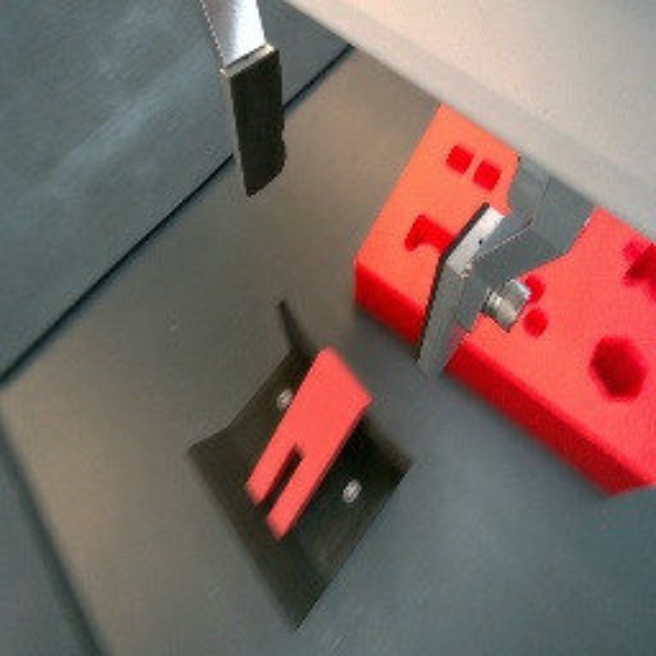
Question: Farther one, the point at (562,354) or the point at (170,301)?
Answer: The point at (170,301) is further away.

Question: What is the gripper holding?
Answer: Nothing, as far as visible.

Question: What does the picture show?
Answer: Two gripper fingers above a grey surface, with a small slotted red piece over a dark recess and a larger red block with shaped holes beside it.

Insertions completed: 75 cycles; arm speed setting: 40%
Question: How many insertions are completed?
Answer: 75 cycles

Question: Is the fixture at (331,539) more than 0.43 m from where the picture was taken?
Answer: no

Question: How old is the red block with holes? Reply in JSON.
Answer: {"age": null, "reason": "can't tell from the photo"}

